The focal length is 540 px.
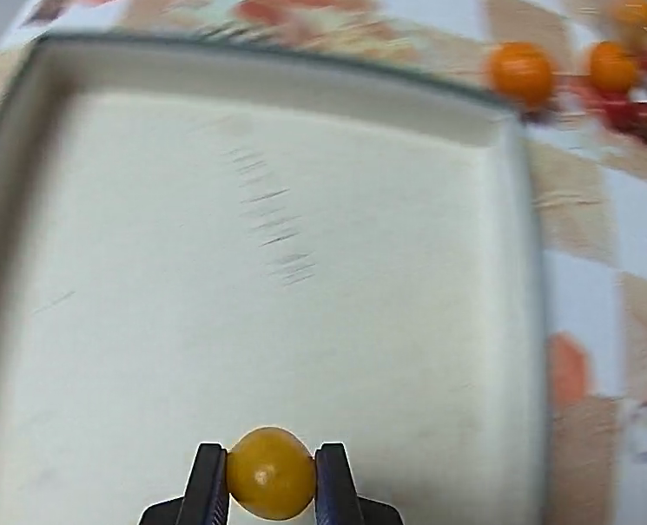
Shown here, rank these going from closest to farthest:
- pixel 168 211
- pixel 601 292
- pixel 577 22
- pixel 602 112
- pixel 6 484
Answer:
pixel 6 484
pixel 168 211
pixel 601 292
pixel 602 112
pixel 577 22

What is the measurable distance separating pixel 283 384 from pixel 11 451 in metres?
0.101

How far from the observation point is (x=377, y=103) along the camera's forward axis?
23.1 centimetres

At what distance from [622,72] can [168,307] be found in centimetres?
27.8

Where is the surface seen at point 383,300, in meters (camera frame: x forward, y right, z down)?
(0.203, 0.023, 0.014)

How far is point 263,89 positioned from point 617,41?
0.801ft

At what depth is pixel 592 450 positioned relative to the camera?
20.0 cm

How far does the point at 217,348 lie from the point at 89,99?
0.131 meters

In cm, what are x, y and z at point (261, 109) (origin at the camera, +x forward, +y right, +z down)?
(23.1, -2.6, -6.8)

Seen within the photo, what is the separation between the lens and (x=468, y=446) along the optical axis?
187 millimetres

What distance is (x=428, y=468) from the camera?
0.181m

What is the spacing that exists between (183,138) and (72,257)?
0.069m

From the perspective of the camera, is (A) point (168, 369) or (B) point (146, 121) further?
(B) point (146, 121)

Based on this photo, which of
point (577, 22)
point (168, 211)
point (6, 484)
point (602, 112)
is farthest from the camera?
point (577, 22)

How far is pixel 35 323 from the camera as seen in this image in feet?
0.573

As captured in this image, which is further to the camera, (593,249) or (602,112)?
(602,112)

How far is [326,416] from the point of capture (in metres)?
0.181

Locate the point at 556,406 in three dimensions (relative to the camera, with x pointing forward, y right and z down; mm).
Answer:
(204, 99, 58)

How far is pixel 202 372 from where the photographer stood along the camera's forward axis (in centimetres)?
17.9

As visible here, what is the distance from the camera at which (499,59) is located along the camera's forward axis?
24.8 centimetres

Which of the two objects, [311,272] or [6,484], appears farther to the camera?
[311,272]

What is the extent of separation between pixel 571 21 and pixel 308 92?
222 mm

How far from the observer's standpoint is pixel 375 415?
0.185 metres
